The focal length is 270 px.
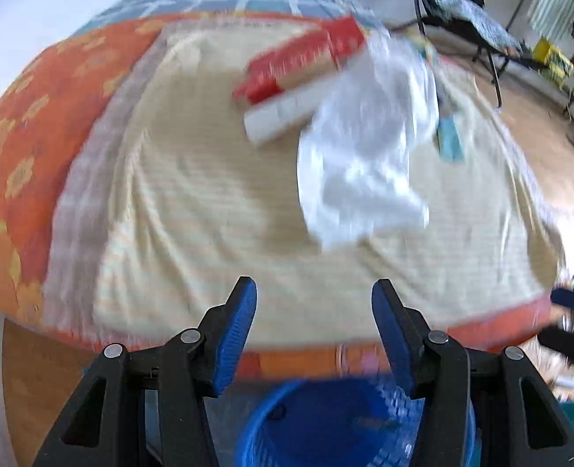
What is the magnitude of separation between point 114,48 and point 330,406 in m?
0.76

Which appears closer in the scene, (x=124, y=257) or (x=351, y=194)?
(x=124, y=257)

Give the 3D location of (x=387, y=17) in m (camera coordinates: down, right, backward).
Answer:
(-1.436, 0.637, -1.291)

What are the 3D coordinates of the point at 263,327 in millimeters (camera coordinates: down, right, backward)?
(66, -17, -182)

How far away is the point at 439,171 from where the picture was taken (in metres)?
0.27

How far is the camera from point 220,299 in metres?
0.19

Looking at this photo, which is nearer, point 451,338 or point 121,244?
point 451,338

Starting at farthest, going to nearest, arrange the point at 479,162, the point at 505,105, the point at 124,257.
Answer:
the point at 505,105 > the point at 479,162 > the point at 124,257

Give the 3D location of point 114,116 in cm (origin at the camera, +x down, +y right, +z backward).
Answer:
(-13.1, -20.7, -25.2)

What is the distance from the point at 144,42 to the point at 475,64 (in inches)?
78.72

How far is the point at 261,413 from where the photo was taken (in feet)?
0.65

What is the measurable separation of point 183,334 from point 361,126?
19.4cm

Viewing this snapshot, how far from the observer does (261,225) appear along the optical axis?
8.34 inches

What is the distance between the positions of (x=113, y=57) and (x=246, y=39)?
0.25 meters

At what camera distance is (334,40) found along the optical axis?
0.22 metres

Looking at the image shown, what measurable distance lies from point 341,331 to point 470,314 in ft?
0.42

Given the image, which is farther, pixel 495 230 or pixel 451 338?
pixel 495 230

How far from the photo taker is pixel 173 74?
28.4 centimetres

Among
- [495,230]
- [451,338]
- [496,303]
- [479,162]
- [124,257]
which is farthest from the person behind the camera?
[479,162]

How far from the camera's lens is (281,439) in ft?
1.21

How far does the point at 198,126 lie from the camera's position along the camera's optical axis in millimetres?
248

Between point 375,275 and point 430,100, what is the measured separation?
0.16 m

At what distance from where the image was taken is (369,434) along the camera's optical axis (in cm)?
32.5
